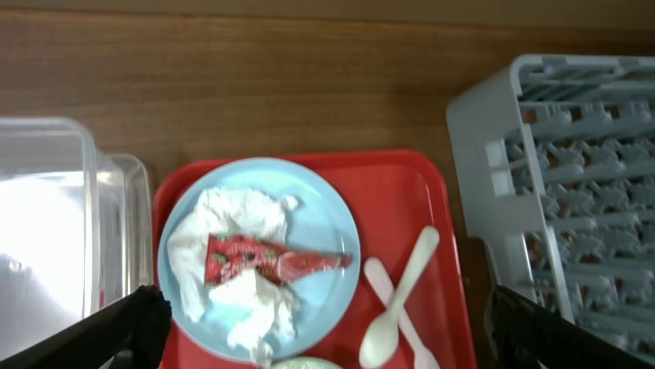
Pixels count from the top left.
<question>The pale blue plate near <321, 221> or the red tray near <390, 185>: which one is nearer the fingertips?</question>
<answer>The pale blue plate.</answer>
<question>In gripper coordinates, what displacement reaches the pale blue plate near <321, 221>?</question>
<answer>Left: 0.6 centimetres, down: 11.0 centimetres, forward: 21.7 centimetres.</answer>
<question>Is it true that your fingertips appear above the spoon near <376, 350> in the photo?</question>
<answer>Yes.</answer>
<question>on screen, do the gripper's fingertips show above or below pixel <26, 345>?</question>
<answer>Above.</answer>
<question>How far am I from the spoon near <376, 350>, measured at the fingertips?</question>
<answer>~24.4 centimetres.</answer>
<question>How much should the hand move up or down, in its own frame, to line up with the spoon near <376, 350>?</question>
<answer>Down: 19.7 centimetres.</answer>
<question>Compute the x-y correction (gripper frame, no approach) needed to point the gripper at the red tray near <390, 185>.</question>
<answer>Right: 6.9 centimetres, down: 8.8 centimetres.</answer>
